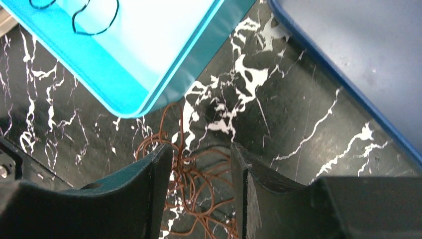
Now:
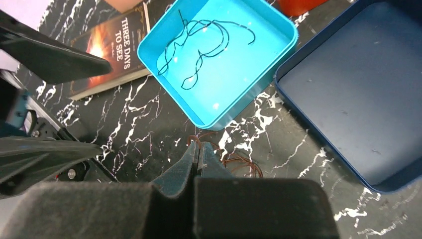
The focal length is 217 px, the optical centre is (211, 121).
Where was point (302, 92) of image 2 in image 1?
[332, 9]
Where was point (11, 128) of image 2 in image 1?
out of view
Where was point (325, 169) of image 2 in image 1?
[368, 161]
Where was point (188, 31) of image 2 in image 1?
out of view
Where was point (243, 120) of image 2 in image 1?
[214, 79]
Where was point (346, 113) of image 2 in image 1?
out of view
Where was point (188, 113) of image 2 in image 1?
[104, 86]
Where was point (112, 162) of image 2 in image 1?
[44, 154]
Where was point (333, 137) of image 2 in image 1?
[394, 103]
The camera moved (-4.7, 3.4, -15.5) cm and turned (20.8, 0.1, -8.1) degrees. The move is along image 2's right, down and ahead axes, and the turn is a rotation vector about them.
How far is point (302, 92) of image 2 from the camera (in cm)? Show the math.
Match in image 1: (332, 9)
Lens distortion: small
Without the rotation = (332, 9) rotated by (-20.8, -0.1, 8.1) degrees = (328, 112)
Parallax in x = 328 − 302 = 26 px
Pixels from centre = 328 − 211 = 117 px
Depth = (focal length × move right − pixels from centre × move ahead) / parallax = (217 × (-4.7) − 117 × (-15.5)) / 26 = (-1019.9 − (-1813.5)) / 26 = 793.6 / 26 = 30.5 cm
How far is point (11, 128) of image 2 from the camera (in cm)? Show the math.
Match in image 1: out of view, so can't triangulate
Depth ≈ 18.0 cm
